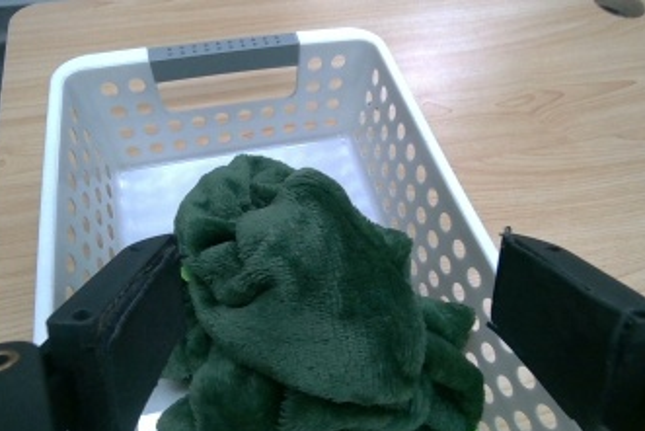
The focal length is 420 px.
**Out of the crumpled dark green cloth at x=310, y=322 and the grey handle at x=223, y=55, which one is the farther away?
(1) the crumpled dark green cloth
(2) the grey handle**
(2)

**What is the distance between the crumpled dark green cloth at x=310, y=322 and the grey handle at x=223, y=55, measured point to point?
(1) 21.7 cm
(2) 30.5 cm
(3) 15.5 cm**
(3)

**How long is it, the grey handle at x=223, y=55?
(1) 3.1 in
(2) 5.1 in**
(1)

